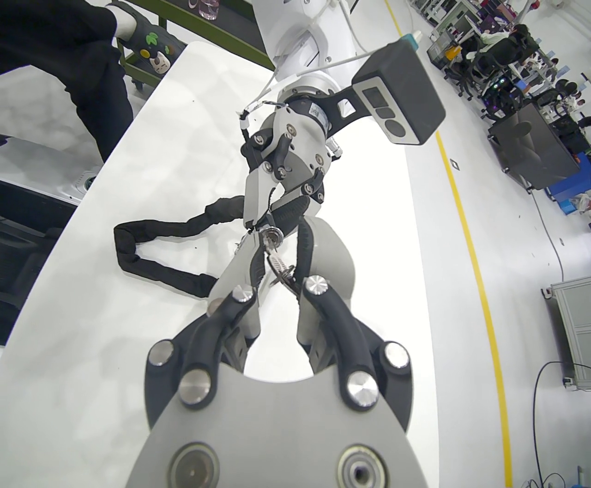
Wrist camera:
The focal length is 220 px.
**Question:** What depth does the camera see pixel <60, 214> at (cm)?
**Answer:** 45.6 centimetres.

**Question:** Work out which of pixel <515, 327> and pixel <458, 346> is closer to the camera.
**Answer:** Pixel <458, 346>.

**Question:** Need the closer of pixel <465, 20> and pixel <91, 312> to the camera.
**Answer:** Pixel <91, 312>.

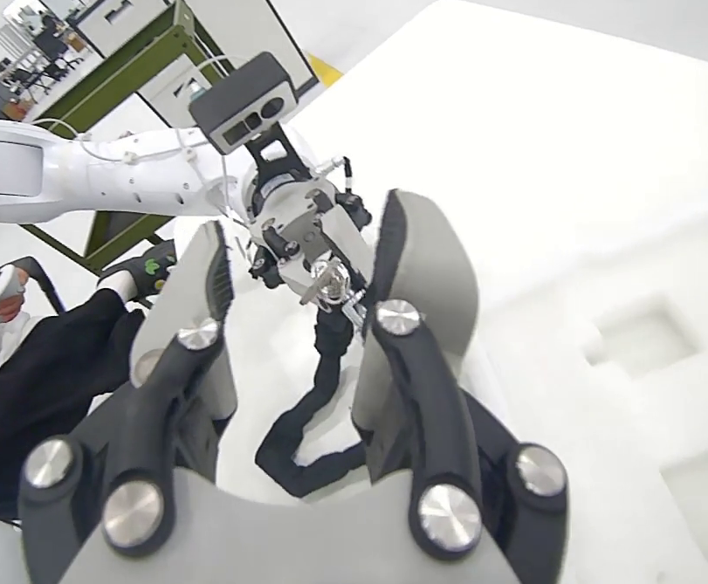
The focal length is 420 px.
**Question:** What depth does the camera see pixel <605, 24> at (cm)?
**Answer:** 118.2 centimetres.

**Question:** Work out which of pixel <253, 18> and pixel <645, 547> is closer to the camera.
**Answer:** Pixel <645, 547>.

**Question:** Need the closer of pixel <498, 277> and pixel <691, 512> to the camera.
**Answer:** Pixel <691, 512>.

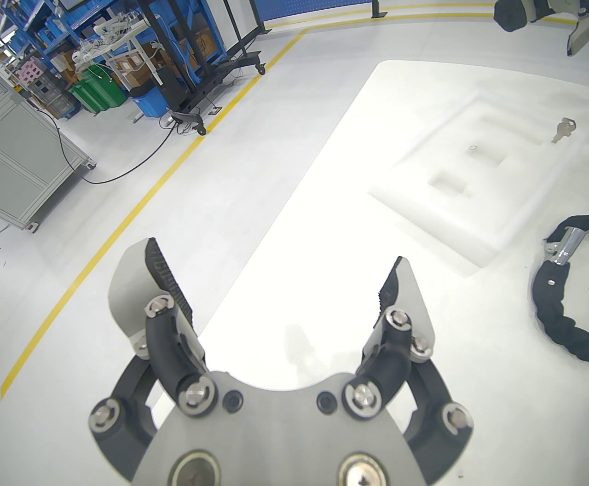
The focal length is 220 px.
**Question:** What depth does the camera see pixel <332, 228> at (cm)?
**Answer:** 35.8 centimetres.

**Question:** Work out which of pixel <510, 330> and pixel <232, 266> is closer to the camera.
**Answer:** Pixel <510, 330>.

**Question:** Need the closer of pixel <138, 78> and pixel <78, 312> to the camera.
**Answer:** Pixel <78, 312>.

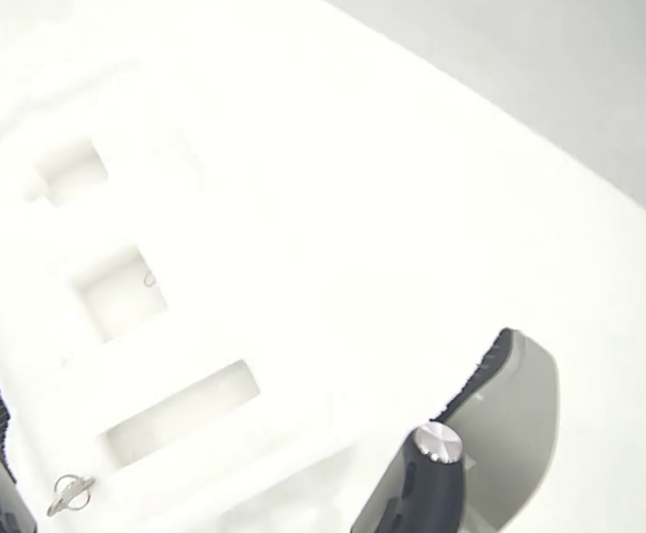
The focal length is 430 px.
**Question:** What depth does the camera see pixel <445, 477> at (cm)?
**Answer:** 8.0 centimetres.

**Question:** Work out which of pixel <36, 299> and pixel <467, 297> is closer to the camera.
**Answer:** Pixel <36, 299>.

**Question:** Need the closer of pixel <564, 229> and pixel <99, 315> to the camera.
**Answer:** Pixel <99, 315>.

